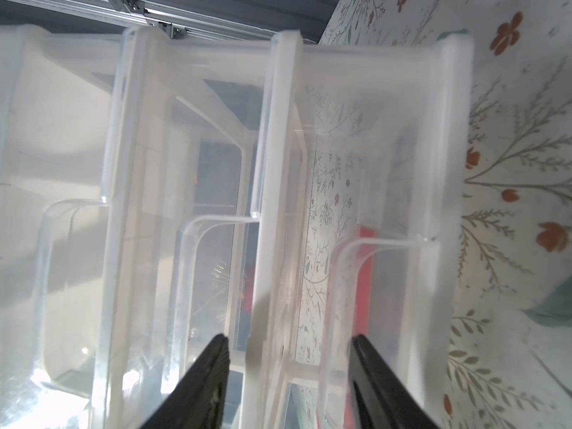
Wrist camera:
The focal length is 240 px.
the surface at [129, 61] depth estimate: 0.10 m.
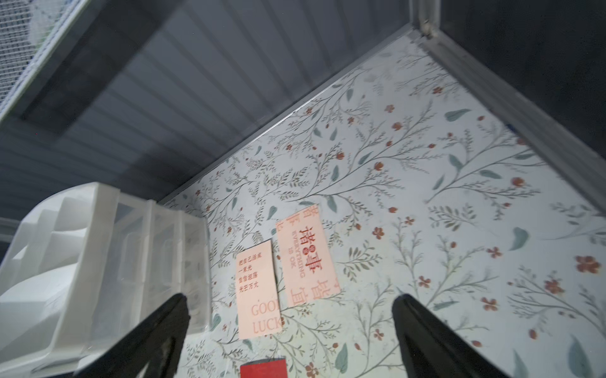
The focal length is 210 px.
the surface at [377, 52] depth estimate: 0.46 m.
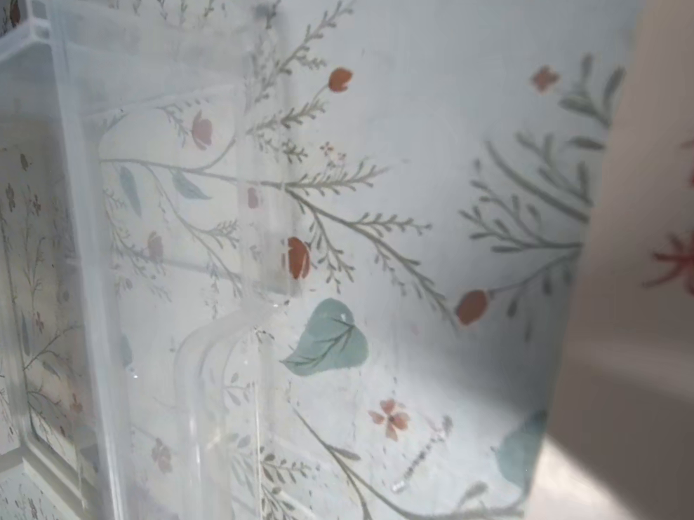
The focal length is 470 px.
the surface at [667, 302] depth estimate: 0.09 m.
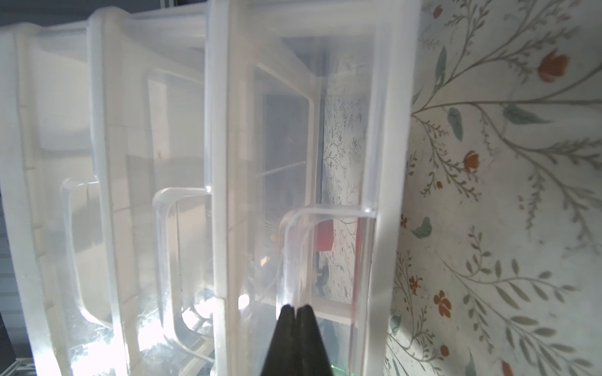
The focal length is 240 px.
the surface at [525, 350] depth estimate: 0.11 m.
